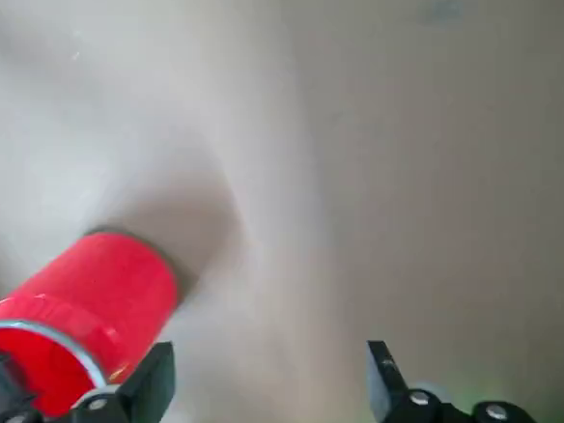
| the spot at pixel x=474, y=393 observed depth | 62 centimeters |
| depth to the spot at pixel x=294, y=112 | 47 centimeters |
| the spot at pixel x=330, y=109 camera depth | 47 centimeters |
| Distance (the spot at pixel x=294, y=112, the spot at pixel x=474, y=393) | 56 centimeters |
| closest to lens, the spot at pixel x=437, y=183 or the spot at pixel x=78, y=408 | the spot at pixel x=78, y=408 |
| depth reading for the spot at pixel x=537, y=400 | 61 centimeters |
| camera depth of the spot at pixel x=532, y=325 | 55 centimeters |
